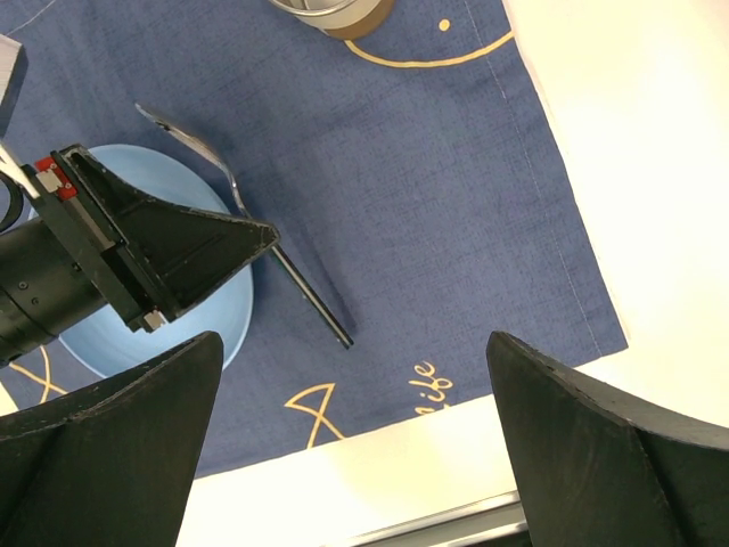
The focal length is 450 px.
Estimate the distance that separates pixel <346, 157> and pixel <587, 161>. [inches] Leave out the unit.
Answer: 6.3
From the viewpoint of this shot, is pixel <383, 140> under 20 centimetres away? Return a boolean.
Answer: false
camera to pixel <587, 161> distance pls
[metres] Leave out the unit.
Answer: 0.289
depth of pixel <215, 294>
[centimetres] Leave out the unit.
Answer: 36.1
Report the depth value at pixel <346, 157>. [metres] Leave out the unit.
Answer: 0.315
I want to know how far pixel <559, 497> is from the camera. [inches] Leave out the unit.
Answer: 3.8
